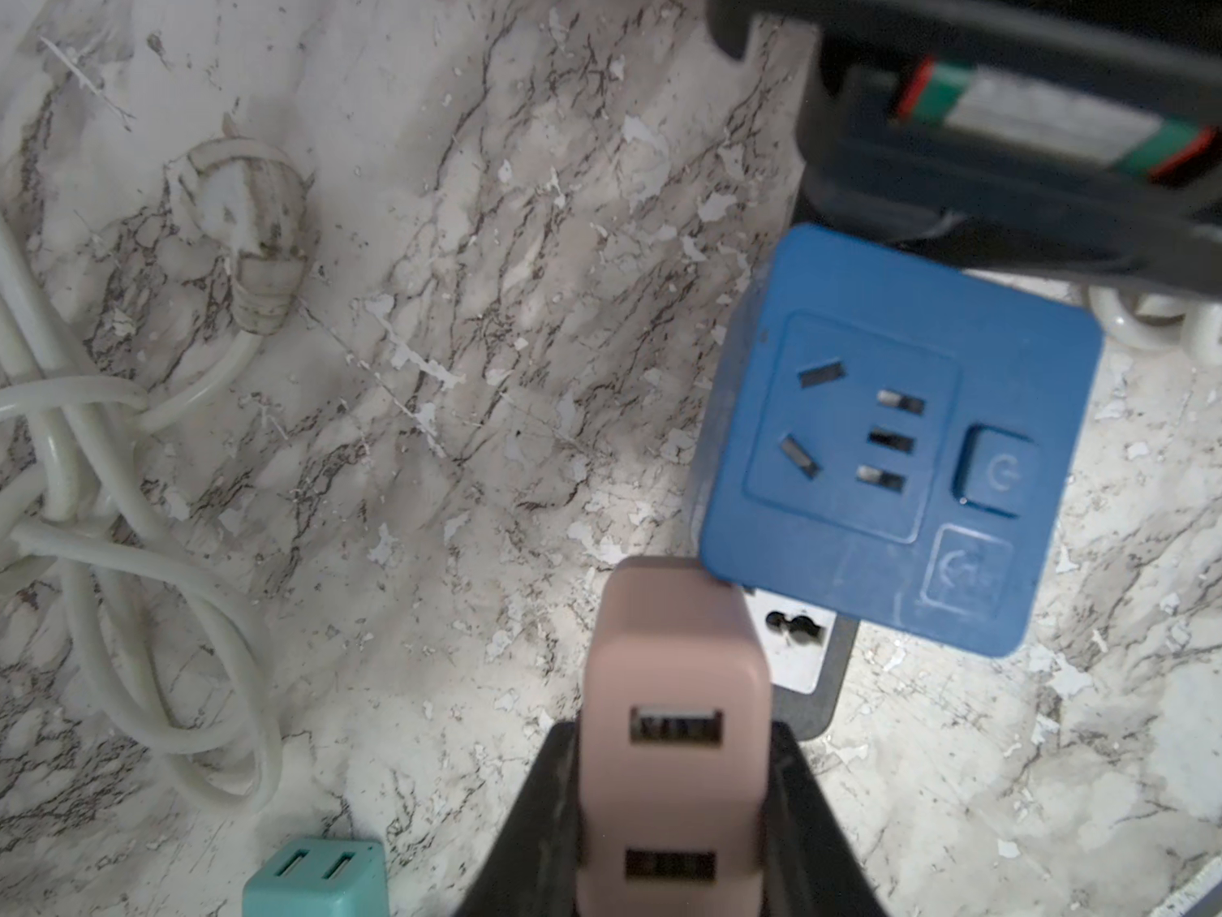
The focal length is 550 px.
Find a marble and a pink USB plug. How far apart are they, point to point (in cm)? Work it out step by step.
Marble: at (423, 479), depth ≈ 19.9 cm
Pink USB plug: at (677, 685), depth ≈ 7.3 cm
Gap in the image plane ≈ 9.0 cm
Depth gap = 19.9 - 7.3 = 12.6 cm
Straight-line distance = sqrt(gap in the image plane^2 + depth gap^2) = sqrt(9.0^2 + 12.6^2) = 15.5 cm
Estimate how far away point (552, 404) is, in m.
0.19
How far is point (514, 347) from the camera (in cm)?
19.3
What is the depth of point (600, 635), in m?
0.08
